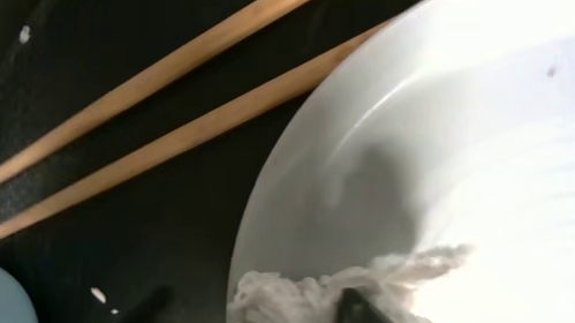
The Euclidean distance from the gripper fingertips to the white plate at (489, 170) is 70 mm.
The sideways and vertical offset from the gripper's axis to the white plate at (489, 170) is 61 mm to the right and 30 mm up.
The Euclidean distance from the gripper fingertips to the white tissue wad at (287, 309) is 10 mm.
